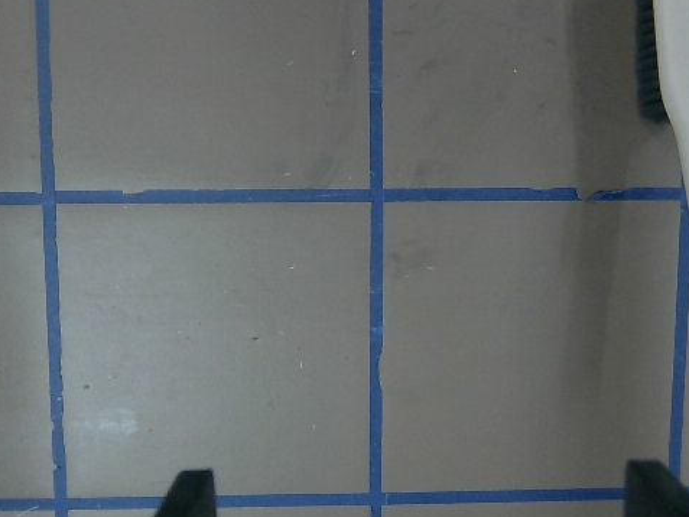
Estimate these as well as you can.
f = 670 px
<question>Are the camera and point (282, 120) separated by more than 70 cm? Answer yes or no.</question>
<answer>no</answer>
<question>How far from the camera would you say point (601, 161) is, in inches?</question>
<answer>The camera is 19.7 in from point (601, 161).</answer>
